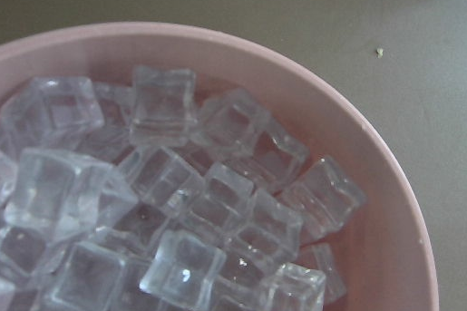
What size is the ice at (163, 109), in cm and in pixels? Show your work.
Physical size ≈ 2.9 cm
Endpoints: (162, 145), (166, 69)
Apparent size = √((166 − 162)² + (145 − 69)²) = 76 px
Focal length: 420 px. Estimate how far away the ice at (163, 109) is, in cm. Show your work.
Depth = focal length × physical size ÷ apparent size = 420 × 2.9 ÷ 76 = 16.0 cm
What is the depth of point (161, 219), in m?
0.165
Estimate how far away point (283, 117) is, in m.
0.170
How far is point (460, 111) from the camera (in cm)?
28.8
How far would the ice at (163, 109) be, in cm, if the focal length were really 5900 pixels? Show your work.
Depth = focal length × physical size ÷ apparent size = 5900 × 2.9 ÷ 76 = 225.1 cm
